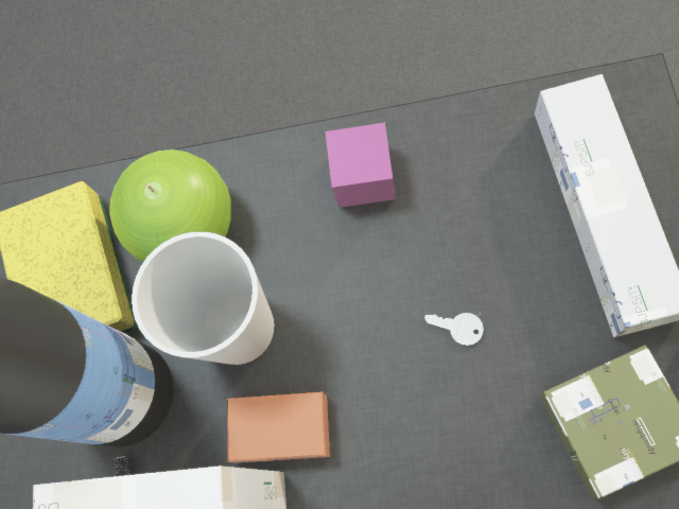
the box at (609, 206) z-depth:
538mm
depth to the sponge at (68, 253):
579mm
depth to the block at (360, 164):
561mm
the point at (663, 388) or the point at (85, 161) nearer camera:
the point at (663, 388)
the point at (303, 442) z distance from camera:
532mm
